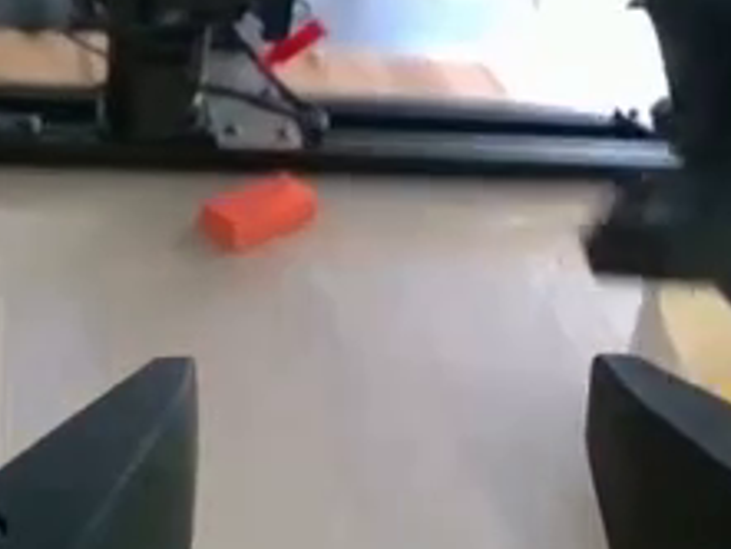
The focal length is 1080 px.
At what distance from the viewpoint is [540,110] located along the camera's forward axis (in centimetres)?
71.3

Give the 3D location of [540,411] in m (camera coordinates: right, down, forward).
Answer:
(0.079, 0.062, 0.496)

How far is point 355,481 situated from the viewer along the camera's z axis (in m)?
0.441

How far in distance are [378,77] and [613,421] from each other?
63.8 cm

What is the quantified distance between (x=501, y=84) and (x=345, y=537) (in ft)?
1.361

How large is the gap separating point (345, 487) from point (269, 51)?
0.324 meters

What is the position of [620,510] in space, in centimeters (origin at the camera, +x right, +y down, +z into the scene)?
(2.3, 2.1, 10.0)

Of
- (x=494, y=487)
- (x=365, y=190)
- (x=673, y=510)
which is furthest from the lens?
(x=365, y=190)

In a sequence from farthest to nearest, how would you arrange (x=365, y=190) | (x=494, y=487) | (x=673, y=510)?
(x=365, y=190), (x=494, y=487), (x=673, y=510)

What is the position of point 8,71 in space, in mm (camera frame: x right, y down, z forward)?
(-218, -124, 642)

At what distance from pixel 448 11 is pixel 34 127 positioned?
266.3cm

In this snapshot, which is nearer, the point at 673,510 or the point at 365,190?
the point at 673,510

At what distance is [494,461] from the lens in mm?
465

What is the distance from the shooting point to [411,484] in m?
0.445

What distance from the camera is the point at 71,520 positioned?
7.1 centimetres

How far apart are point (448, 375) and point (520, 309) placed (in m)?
0.075

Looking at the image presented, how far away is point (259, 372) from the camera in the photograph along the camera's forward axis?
1.590 ft

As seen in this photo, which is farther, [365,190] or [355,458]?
[365,190]

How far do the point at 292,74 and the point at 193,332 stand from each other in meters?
0.253

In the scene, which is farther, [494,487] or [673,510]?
[494,487]

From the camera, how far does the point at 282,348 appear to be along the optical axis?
50.1 centimetres

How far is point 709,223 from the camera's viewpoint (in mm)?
315

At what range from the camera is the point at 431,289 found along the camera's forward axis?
1.844 feet
